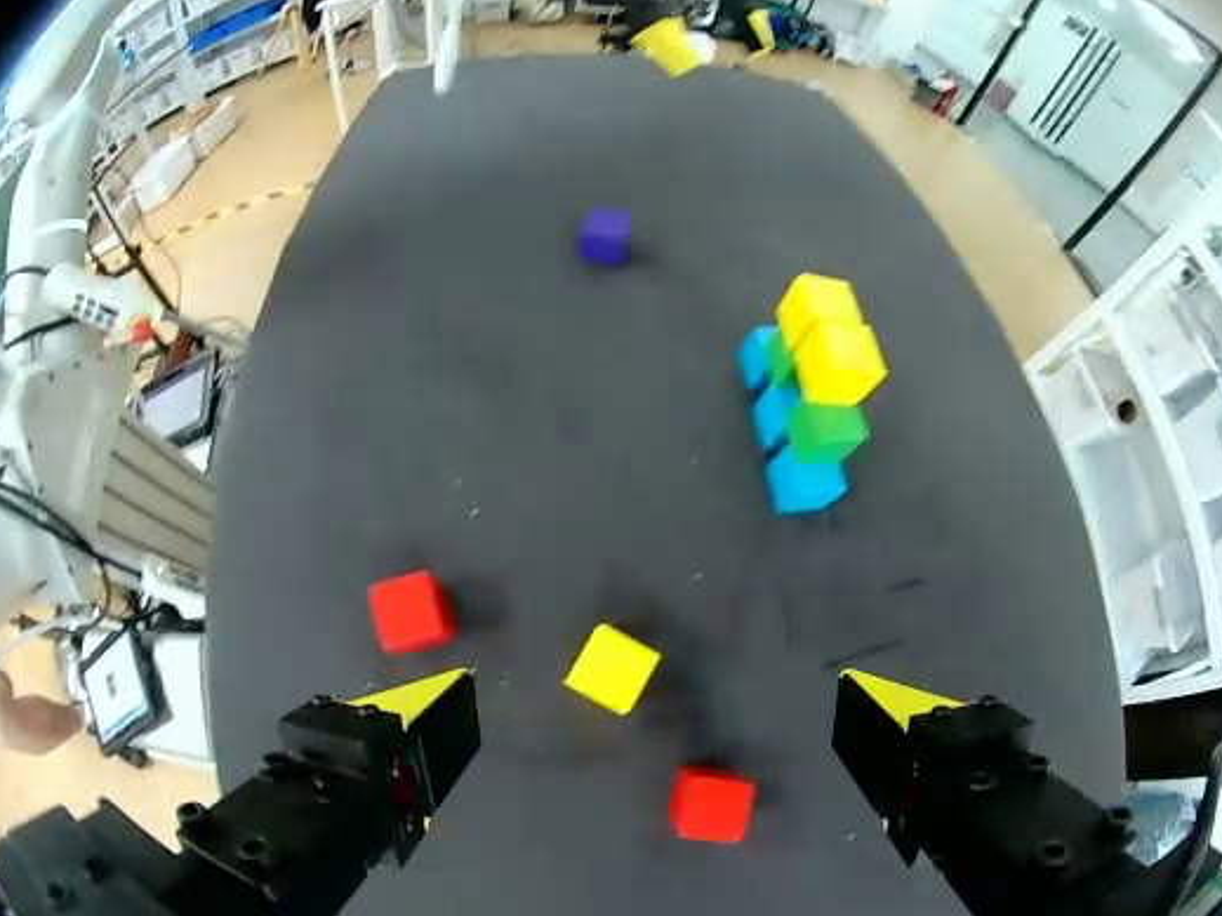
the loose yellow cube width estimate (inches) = 1.3
